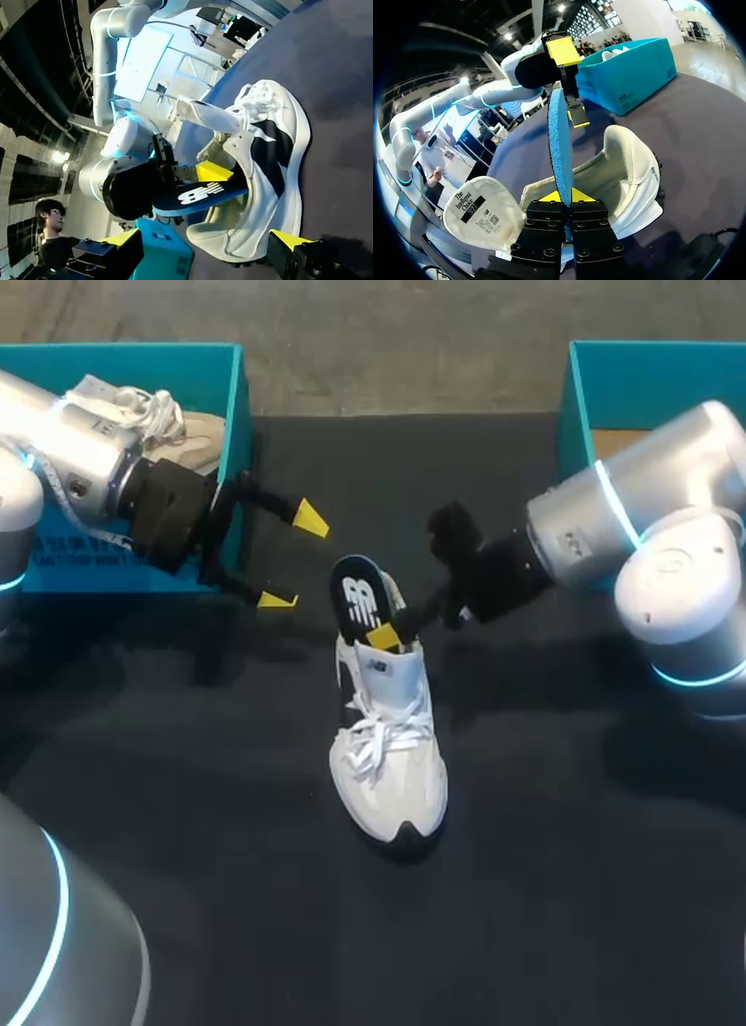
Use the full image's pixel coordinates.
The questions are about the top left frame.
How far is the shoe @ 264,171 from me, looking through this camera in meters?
It's roughly 0.168 m from the lens.
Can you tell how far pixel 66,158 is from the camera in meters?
Around 6.172 m.
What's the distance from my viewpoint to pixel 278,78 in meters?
I'd estimate 0.312 m.
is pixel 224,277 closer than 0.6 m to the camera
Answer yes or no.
Yes.
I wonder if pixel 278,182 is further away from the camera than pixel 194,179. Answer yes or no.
No.
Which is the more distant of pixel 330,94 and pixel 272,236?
Pixel 330,94 is the more distant one.
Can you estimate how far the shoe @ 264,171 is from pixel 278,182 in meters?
It's about 0.023 m.
